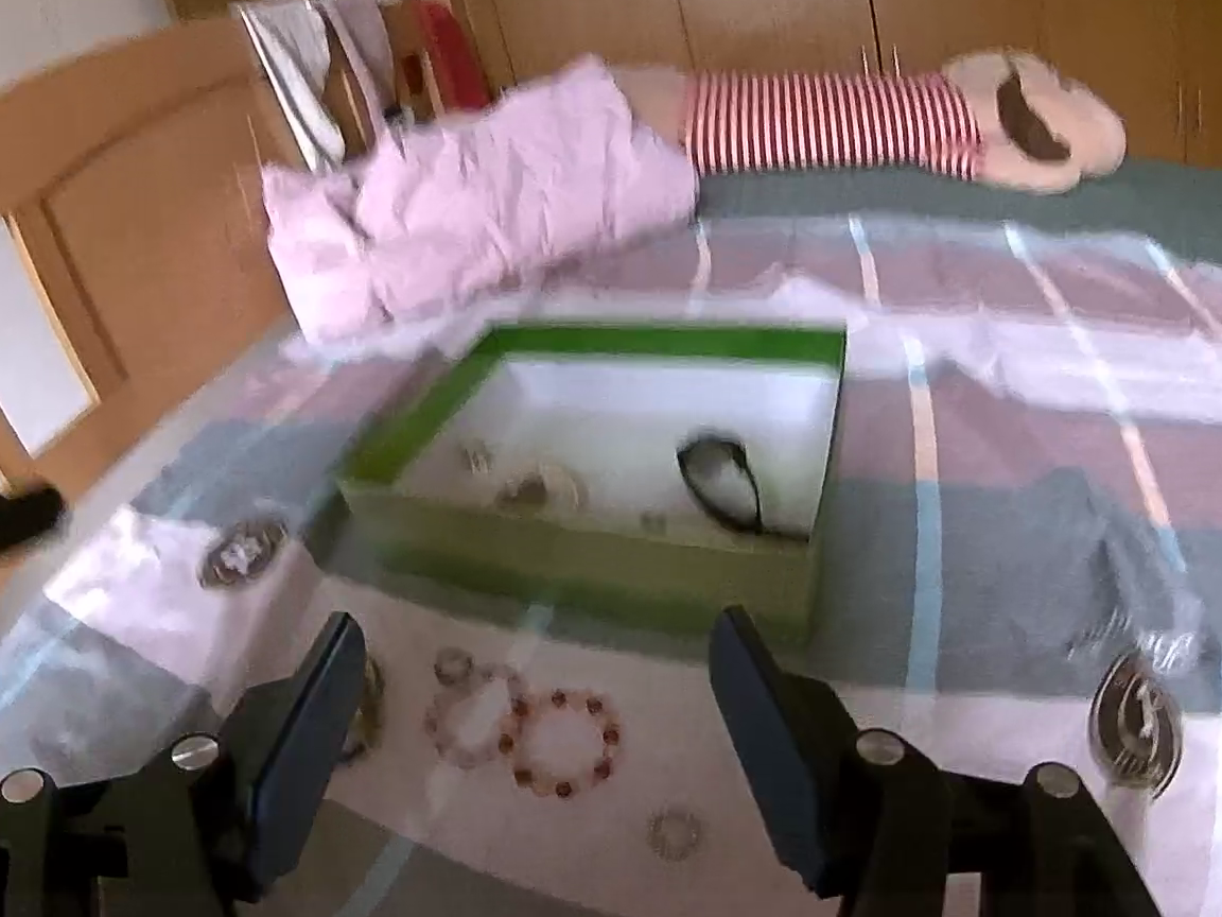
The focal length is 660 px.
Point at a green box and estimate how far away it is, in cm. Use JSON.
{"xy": [607, 566], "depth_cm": 31.8}
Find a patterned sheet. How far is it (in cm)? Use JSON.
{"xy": [1096, 450], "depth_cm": 32.5}
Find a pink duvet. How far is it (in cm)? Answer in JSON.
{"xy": [459, 206], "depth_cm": 74.2}
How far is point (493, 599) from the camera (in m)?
0.378
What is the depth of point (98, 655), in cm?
40.1
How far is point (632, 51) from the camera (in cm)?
113.7
